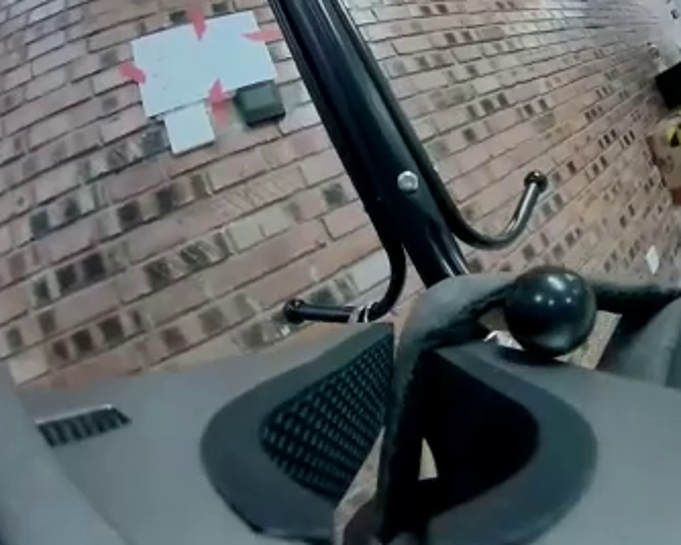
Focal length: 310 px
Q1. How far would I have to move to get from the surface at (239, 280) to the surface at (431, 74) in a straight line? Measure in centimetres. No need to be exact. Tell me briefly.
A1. Somewhere around 67 cm.

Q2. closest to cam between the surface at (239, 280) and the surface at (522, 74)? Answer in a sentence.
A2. That's the surface at (239, 280).

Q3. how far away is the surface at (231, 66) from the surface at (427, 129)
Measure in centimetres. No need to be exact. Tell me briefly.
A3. Just about 47 cm.

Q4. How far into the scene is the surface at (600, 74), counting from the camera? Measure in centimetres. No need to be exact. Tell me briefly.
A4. Close to 82 cm.

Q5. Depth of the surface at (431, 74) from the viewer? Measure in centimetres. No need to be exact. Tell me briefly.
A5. 66 cm from the camera.

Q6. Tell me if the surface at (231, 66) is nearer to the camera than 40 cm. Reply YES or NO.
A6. NO

